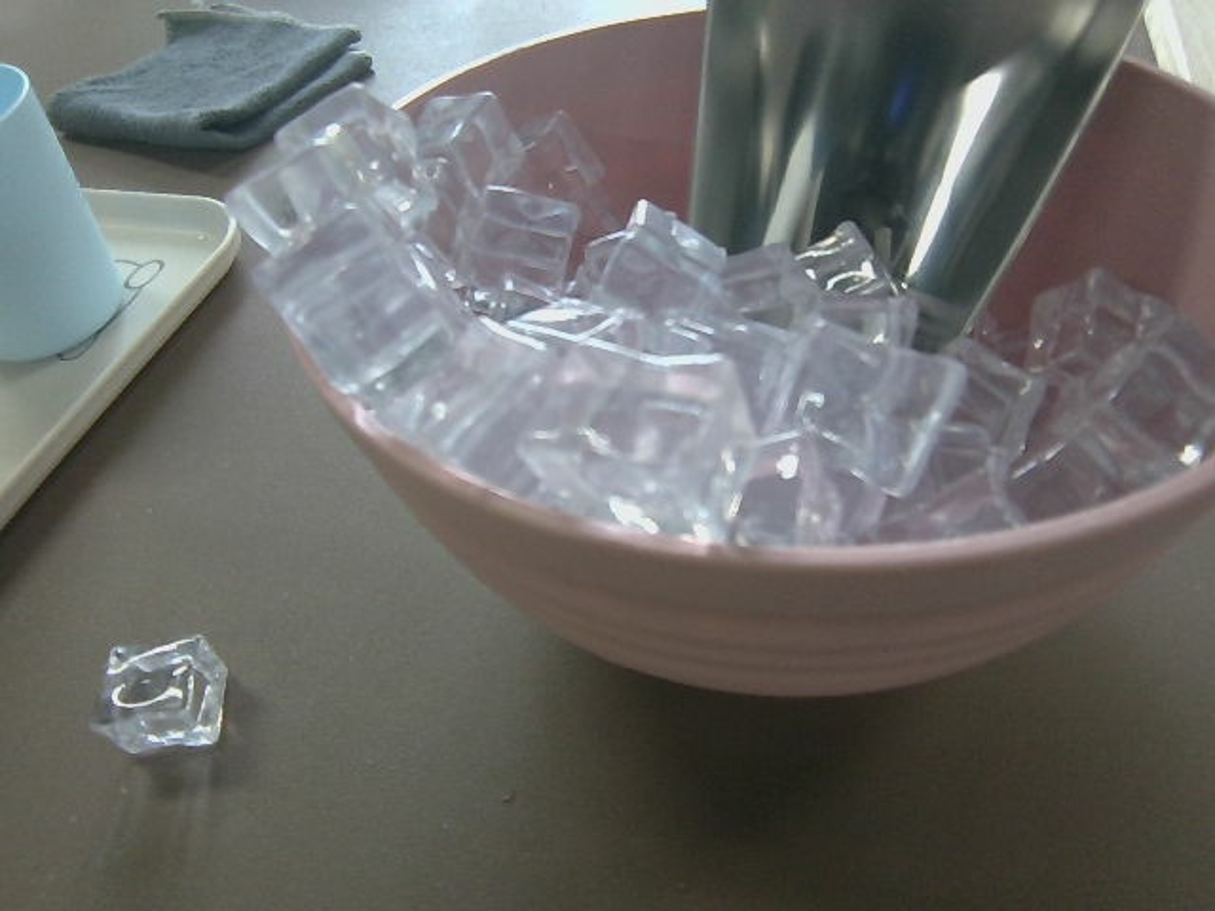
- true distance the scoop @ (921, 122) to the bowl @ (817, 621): 11 centimeters.
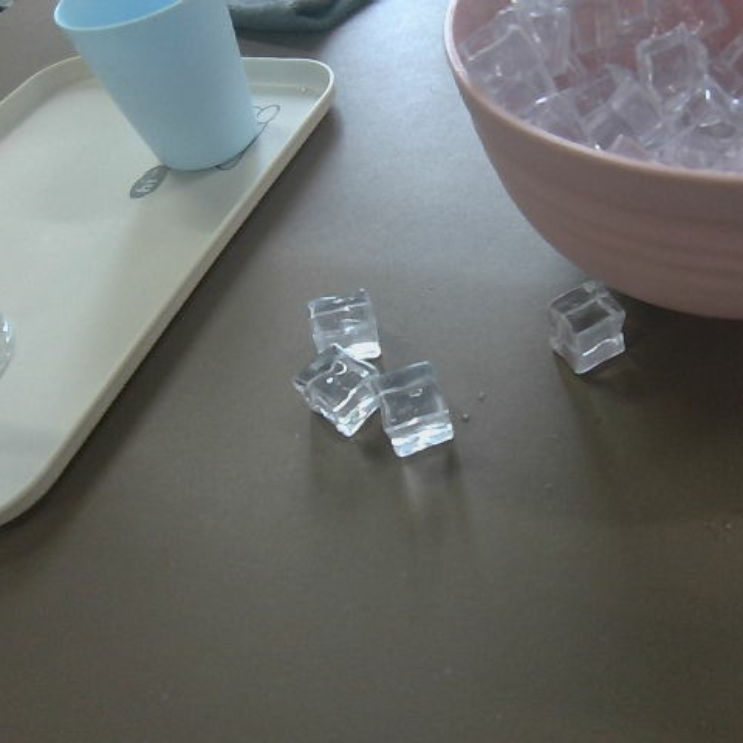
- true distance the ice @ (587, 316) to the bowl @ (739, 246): 8 centimeters.
